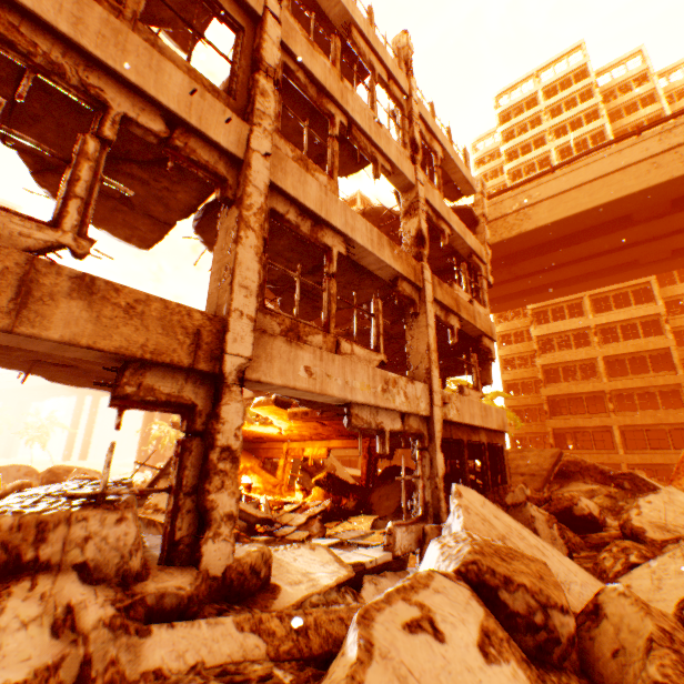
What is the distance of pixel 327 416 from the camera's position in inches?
403

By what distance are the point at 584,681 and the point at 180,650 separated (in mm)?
3398

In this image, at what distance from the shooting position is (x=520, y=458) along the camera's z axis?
46.9 ft

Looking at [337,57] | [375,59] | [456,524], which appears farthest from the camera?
[375,59]

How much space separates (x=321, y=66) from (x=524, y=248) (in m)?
20.4

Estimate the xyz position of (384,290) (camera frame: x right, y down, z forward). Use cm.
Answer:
(109, -133, 914)

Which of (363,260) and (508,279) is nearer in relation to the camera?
(363,260)

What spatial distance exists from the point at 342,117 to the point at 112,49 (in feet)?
15.3

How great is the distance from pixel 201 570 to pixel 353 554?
3.05 m

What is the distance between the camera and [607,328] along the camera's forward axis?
106 ft

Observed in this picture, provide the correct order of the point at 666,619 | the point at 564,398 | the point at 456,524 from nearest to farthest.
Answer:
the point at 666,619, the point at 456,524, the point at 564,398

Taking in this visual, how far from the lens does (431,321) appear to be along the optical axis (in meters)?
8.36

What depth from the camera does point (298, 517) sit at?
946 centimetres

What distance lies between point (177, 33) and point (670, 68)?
199ft

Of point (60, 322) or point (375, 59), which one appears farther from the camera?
point (375, 59)

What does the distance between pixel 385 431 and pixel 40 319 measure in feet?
16.7

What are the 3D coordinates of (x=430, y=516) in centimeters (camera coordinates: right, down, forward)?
(171, 340, 694)

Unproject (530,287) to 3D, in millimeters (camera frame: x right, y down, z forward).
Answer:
(14996, -4392, 28480)

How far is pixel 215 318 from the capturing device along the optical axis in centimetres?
409

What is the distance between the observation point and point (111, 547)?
2893 mm

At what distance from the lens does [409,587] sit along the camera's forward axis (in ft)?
10.2

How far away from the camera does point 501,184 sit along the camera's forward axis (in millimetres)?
48302
